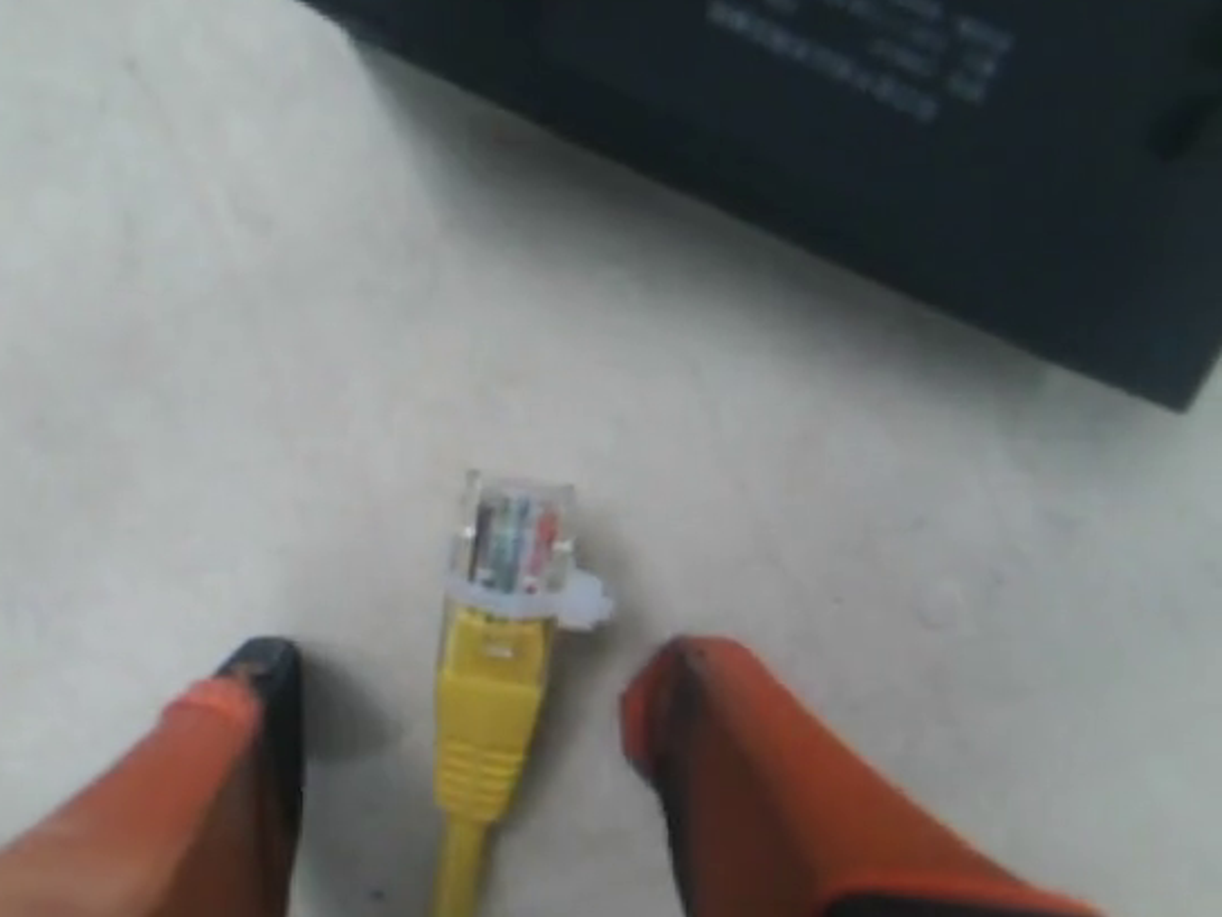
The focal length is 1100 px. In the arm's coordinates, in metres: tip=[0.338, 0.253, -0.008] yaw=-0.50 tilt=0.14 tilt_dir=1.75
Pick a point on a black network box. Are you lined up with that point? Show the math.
Black network box: at (976, 115)
Where the gripper would land: (496, 714)
Error right in the image ≈ 0.038 m
Error up in the image ≈ 0.063 m
Image right, in the arm's axes = (cos(yaw), sin(yaw)) = (cos(-0.50), sin(-0.50)) = (0.878, -0.479)
Image up, in the arm's axes = (-sin(yaw), cos(yaw)) = (0.479, 0.878)
Move = error right × image right + error up × image up = 0.038 × (0.878, -0.479) + 0.063 × (0.479, 0.878) = (0.064, 0.037) m
New position = tip + move = (0.338, 0.253) + (0.064, 0.037) = (0.402, 0.290) m
Distance to move = √(0.064² + 0.037²) = 0.074 m
Lined up (within 0.02 m)? 0.074 ≥ 0.02, so no
